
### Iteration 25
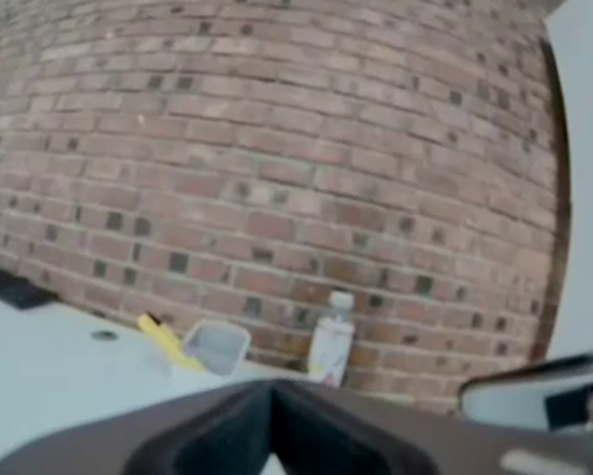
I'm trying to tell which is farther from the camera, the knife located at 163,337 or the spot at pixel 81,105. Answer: The spot at pixel 81,105

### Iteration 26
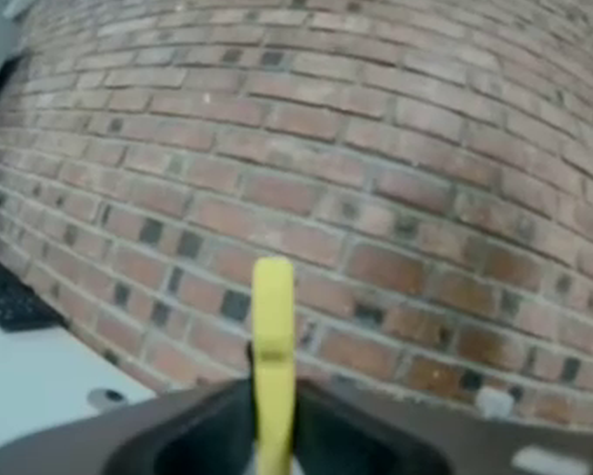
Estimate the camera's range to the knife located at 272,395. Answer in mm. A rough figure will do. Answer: 93 millimetres
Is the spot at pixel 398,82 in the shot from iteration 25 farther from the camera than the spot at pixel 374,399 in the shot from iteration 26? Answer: Yep
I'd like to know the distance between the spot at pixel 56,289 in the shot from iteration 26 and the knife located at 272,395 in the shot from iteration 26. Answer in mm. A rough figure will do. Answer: 542 millimetres
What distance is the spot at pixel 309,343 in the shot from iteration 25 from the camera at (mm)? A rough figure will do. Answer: 530 millimetres
